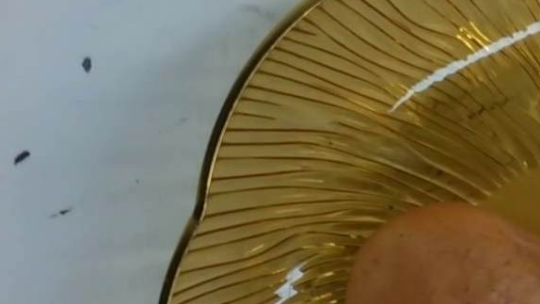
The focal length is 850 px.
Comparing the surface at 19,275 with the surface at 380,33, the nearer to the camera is the surface at 380,33.
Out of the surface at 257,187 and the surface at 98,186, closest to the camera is the surface at 257,187.
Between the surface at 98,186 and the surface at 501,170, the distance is 12 cm.
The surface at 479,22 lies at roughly 22 cm from the camera.
